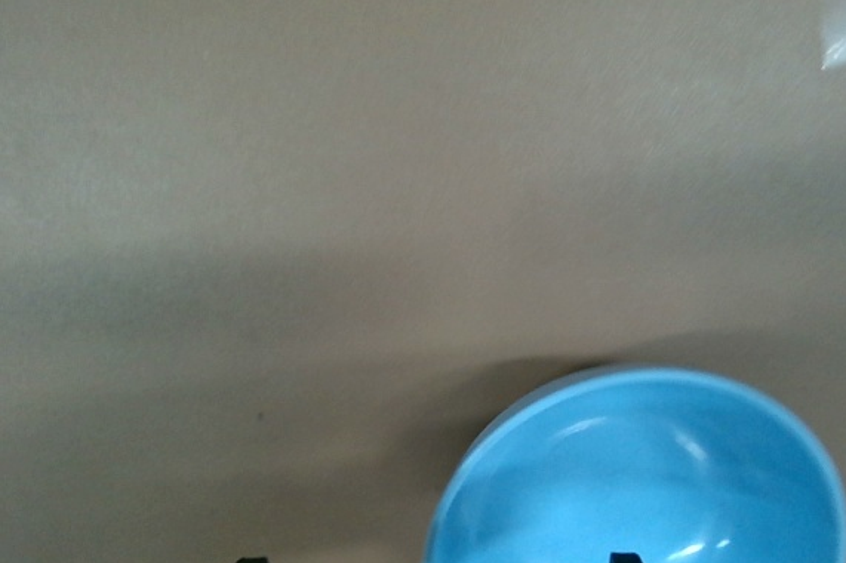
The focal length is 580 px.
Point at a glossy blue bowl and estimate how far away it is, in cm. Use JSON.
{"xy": [637, 538], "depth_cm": 23.1}
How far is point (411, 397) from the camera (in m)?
0.218
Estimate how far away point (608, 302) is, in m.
0.212
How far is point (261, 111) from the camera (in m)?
0.190
